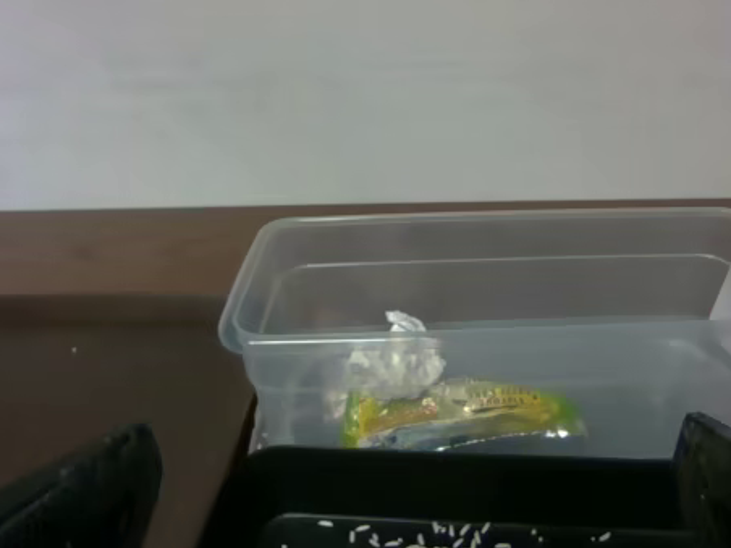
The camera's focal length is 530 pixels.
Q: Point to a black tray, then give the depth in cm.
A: x=377, y=485, 25.9cm
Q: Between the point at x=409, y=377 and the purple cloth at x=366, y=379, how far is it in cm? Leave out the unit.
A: Not in this picture
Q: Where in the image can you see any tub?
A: x=542, y=241
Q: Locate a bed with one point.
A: Not found
